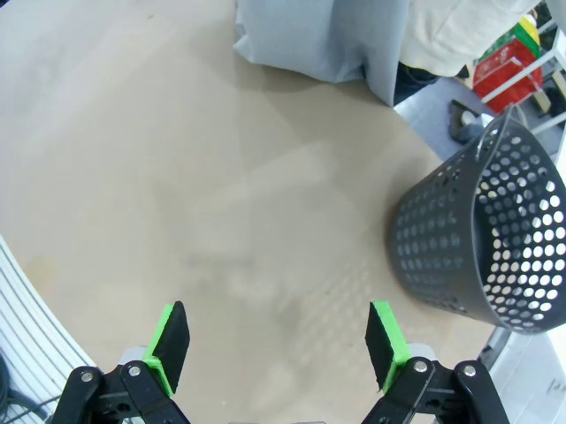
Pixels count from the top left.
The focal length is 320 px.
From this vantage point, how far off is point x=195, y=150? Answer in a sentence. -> The z-distance from the camera to point x=195, y=150 is 40.6 cm.
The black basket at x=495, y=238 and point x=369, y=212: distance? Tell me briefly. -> Straight-line distance, the black basket at x=495, y=238 to point x=369, y=212: 22.9 cm.
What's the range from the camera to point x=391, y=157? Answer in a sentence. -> The photo places point x=391, y=157 at a depth of 46.7 cm.
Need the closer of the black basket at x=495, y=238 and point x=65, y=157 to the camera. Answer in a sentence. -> Out of the black basket at x=495, y=238 and point x=65, y=157, closest to the camera is point x=65, y=157.
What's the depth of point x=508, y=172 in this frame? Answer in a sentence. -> The distance from the camera to point x=508, y=172 is 37.1 cm.
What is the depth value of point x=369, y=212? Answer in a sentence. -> The estimated depth of point x=369, y=212 from the camera is 44.2 cm.
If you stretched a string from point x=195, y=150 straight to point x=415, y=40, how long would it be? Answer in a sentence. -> Point x=195, y=150 and point x=415, y=40 sit about 35.9 cm from each other.
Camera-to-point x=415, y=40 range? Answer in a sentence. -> From the viewpoint of this photo, point x=415, y=40 is 39.8 cm away.
